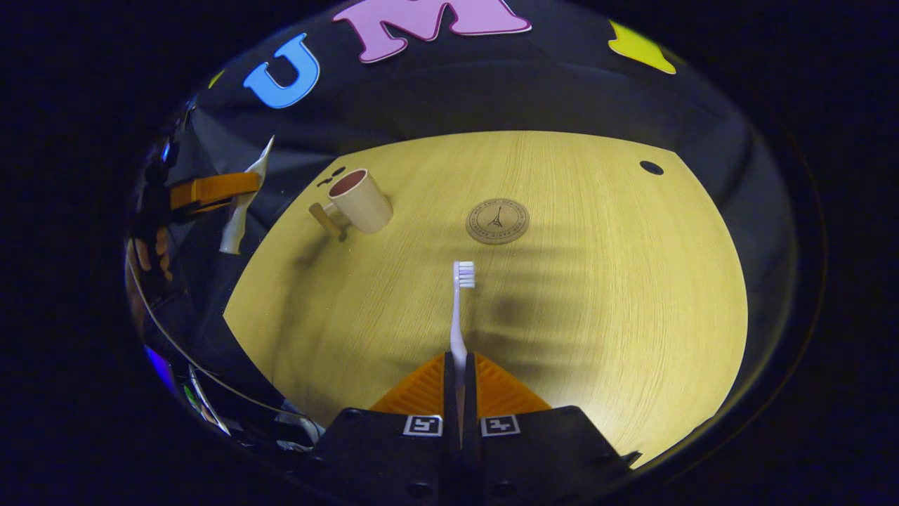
The breadth of the coaster is about 9.2 cm.
From the camera's viewpoint, the farther of the toothbrush and the cup is the cup.
The range from the camera to the coaster is 32.1 cm.
